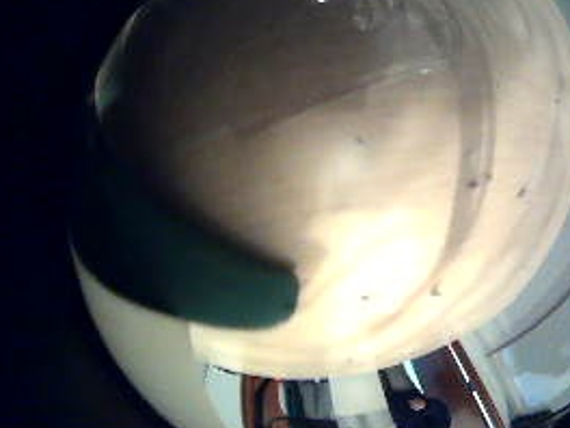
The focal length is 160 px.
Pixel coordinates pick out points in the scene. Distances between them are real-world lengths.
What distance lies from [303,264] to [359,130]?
0.03m

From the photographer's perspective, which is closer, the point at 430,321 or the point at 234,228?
the point at 234,228

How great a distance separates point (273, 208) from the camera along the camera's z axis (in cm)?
2.6

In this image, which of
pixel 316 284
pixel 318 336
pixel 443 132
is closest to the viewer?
pixel 443 132

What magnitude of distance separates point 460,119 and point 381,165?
0.054 feet

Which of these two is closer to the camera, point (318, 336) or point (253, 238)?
point (253, 238)

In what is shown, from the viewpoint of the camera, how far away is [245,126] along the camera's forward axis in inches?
0.81

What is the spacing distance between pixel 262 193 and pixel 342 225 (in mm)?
14

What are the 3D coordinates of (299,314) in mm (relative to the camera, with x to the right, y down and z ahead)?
(2, 30, 46)

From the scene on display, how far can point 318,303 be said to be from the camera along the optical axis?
4.1 cm

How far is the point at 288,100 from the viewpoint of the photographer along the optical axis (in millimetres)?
18

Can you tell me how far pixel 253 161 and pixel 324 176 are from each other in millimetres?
10

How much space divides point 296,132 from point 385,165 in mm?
13

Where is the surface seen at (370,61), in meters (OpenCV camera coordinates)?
(0.008, -0.019, 0.013)

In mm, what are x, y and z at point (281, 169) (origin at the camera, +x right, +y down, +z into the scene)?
(-1, -6, 23)

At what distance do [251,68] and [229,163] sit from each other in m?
0.01

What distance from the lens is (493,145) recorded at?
1.1 centimetres

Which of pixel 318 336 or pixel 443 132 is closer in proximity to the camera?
pixel 443 132

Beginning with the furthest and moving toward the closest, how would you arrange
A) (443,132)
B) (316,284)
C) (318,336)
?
(318,336), (316,284), (443,132)

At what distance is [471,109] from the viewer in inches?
0.40

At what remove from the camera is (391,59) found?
0.01 meters

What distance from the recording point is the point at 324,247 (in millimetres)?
29

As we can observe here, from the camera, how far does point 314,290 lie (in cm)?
3.7
